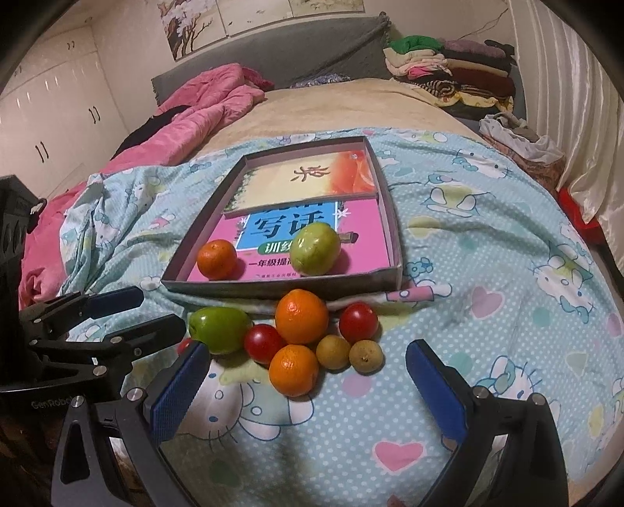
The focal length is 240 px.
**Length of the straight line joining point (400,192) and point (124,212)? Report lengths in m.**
0.500 metres

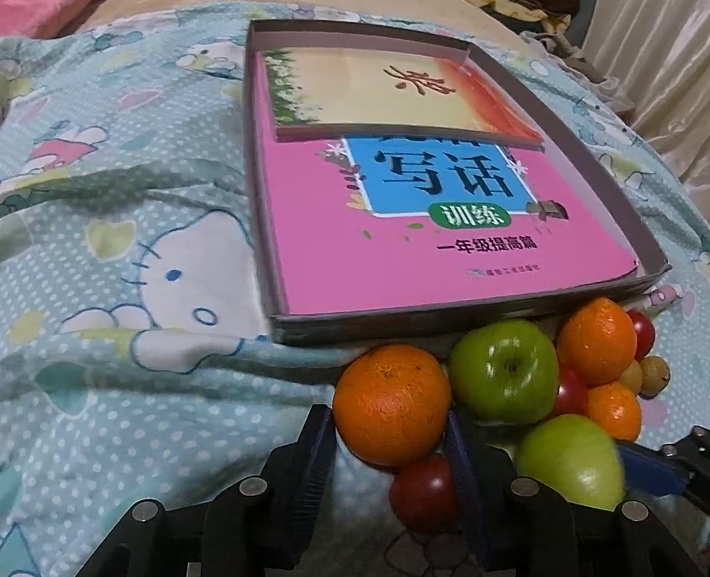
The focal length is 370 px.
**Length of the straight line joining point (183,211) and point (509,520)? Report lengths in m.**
0.172 metres

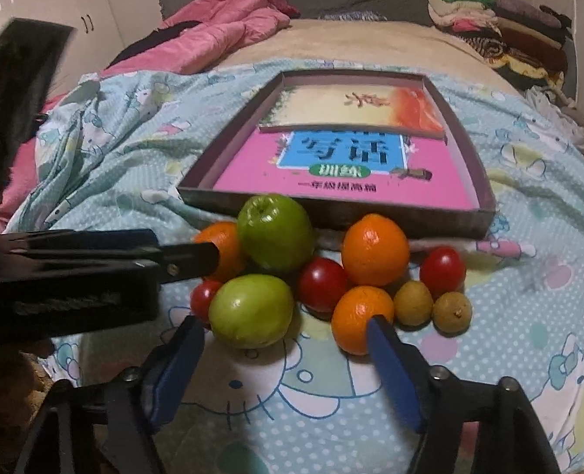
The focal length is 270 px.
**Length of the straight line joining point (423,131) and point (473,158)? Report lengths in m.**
0.080 metres

